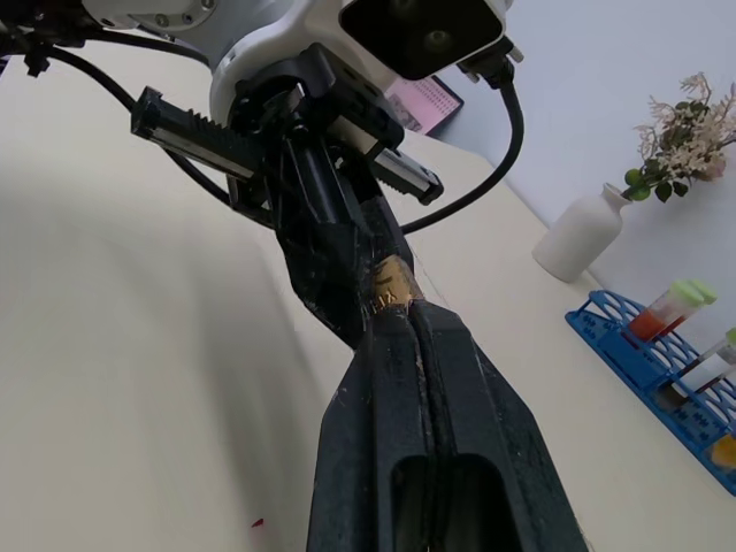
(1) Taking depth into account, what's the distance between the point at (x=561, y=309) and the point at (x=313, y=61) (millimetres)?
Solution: ~560 millimetres
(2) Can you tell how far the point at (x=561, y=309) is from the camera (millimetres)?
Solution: About 616 millimetres from the camera.
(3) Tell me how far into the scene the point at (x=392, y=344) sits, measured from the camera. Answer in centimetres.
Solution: Roughly 7.3 centimetres from the viewpoint.
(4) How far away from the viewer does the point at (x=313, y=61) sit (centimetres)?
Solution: Around 14.9 centimetres.
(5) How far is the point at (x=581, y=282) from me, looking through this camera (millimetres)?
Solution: Approximately 724 millimetres.
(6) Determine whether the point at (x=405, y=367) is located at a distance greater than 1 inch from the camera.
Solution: Yes
